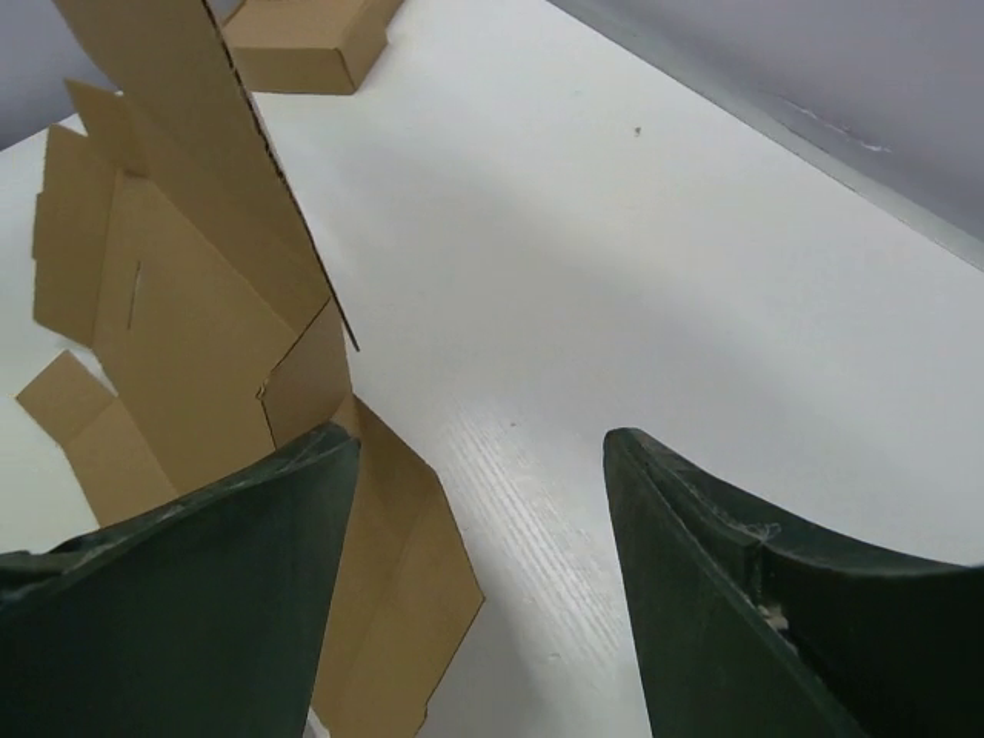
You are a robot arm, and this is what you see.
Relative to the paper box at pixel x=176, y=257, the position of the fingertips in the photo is lower.
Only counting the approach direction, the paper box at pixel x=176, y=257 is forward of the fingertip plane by 0.233 m.
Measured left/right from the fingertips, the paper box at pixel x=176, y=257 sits 0.208 m left.
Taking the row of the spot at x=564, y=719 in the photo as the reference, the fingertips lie above it.
